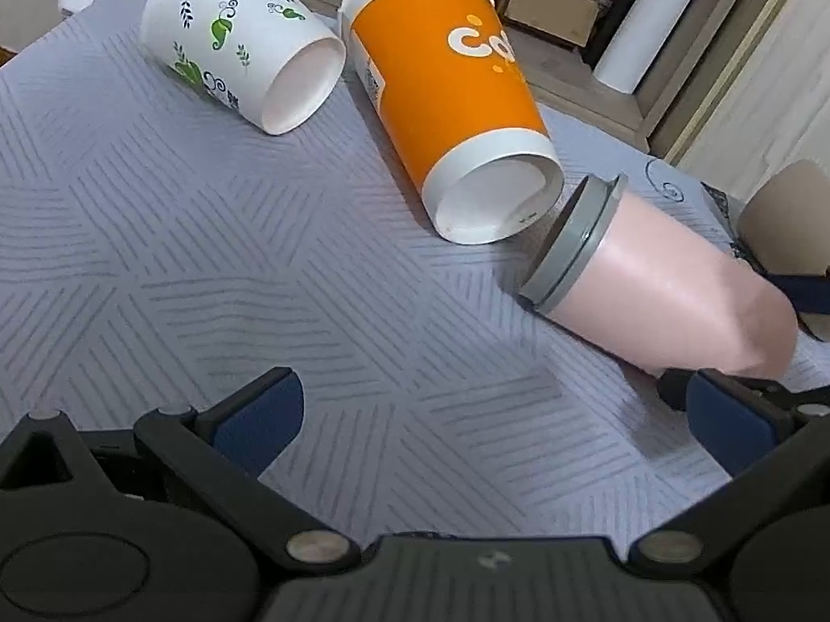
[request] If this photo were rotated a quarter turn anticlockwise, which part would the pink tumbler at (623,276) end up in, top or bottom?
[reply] top
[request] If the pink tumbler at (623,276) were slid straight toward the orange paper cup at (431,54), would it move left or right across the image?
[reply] left
